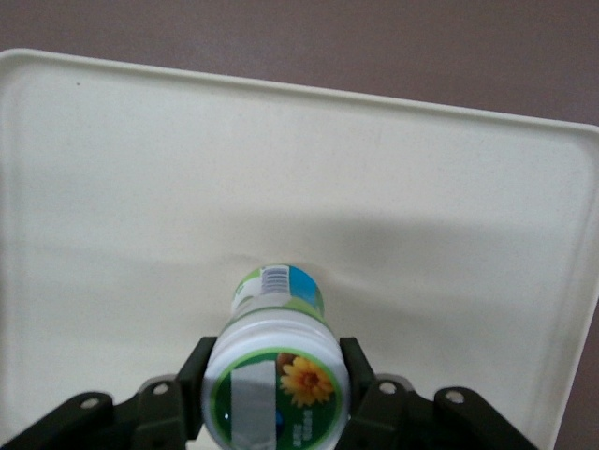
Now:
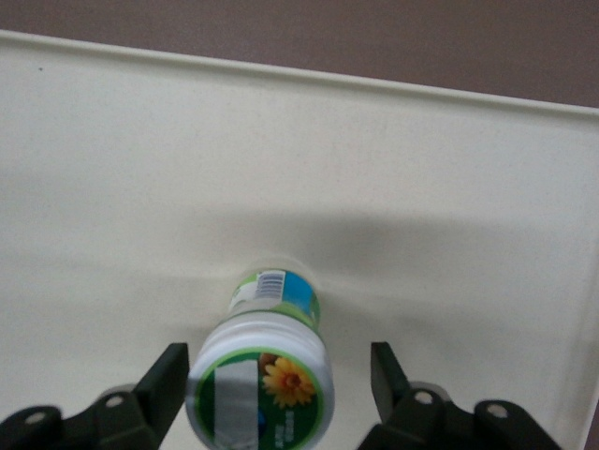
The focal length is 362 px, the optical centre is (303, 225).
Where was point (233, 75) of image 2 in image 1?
[245, 90]
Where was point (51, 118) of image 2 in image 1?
[85, 126]
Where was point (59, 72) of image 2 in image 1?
[93, 87]
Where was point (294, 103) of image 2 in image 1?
[298, 115]
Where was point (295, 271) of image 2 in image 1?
[297, 265]
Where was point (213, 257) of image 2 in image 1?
[225, 250]
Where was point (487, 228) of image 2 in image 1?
[471, 228]
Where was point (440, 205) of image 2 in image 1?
[429, 207]
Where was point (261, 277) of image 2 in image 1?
[265, 271]
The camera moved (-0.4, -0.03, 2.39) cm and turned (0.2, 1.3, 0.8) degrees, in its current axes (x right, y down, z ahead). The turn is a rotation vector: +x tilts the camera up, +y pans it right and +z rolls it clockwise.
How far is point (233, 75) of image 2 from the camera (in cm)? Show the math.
In image 1: (245, 90)
Lens distortion: small
Without the rotation = (245, 90) rotated by (-0.2, -1.3, -0.8) degrees = (235, 92)
Disparity in y = 92 − 75 = 17 px
Pixels from centre = 92 − 225 = -133 px
Depth = (focal length × move down − pixels from centre × move ahead) / disparity = (362 × (-0.03) − (-133) × 2.39) / 17 = (-10.86 − (-317.87)) / 17 = 307.01 / 17 = 18.1 cm
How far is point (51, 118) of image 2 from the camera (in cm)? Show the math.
In image 1: (85, 126)
Lens distortion: small
Without the rotation = (85, 126) rotated by (-0.2, -1.3, -0.8) degrees = (72, 129)
Disparity in x = 72 − 51 = 21 px
Pixels from centre = 72 − 303 = -231 px
Depth = (focal length × move right − pixels from centre × move ahead) / disparity = (362 × (-0.4) − (-231) × 2.39) / 21 = (-144.8 − (-552.09)) / 21 = 407.29 / 21 = 19.4 cm
